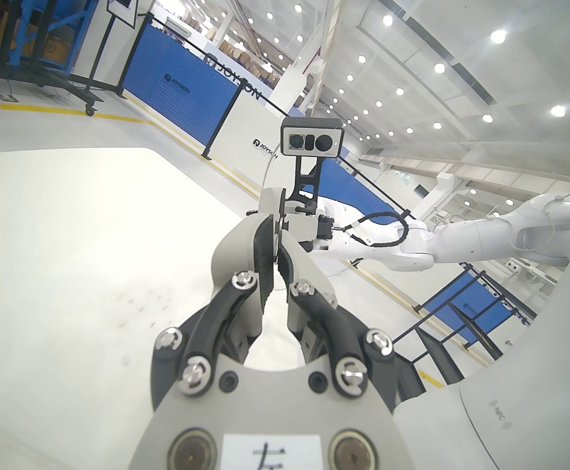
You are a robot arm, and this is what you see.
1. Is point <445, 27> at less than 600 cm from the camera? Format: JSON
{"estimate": true}
